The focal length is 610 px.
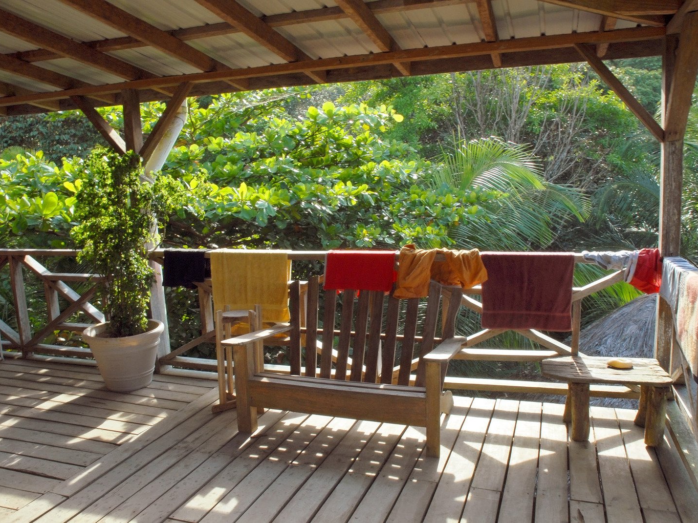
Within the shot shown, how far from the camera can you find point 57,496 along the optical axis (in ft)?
9.13

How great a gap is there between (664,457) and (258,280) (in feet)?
7.98

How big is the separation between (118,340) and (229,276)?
37.6 inches

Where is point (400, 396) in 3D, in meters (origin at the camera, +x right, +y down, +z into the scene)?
(0.26, 0.68, 3.04)

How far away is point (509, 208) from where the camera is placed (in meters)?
9.10

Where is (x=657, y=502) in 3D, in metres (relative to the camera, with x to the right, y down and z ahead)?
(1.32, 1.03, 2.60)

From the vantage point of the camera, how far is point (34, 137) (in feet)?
44.1

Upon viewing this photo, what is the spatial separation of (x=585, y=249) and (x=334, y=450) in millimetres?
9598

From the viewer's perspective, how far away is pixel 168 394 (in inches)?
165

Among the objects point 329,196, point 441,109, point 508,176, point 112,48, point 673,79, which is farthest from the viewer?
point 441,109

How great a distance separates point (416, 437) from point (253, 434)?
35.9 inches

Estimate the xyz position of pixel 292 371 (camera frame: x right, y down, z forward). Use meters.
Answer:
(-0.34, 0.67, 3.68)

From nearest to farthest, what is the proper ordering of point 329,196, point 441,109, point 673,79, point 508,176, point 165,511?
point 165,511 < point 673,79 < point 329,196 < point 508,176 < point 441,109

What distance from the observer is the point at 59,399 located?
415 cm

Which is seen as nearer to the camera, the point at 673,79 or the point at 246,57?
the point at 673,79

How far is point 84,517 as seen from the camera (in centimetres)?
259

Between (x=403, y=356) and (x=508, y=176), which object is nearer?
(x=403, y=356)

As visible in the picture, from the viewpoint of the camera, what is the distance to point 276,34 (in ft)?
11.8

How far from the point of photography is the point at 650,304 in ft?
25.1

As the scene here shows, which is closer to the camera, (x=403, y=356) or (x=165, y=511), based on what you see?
(x=165, y=511)

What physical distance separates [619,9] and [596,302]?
7.51 metres

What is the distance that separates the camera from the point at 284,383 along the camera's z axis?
3317 mm

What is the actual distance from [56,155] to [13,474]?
11.7 metres
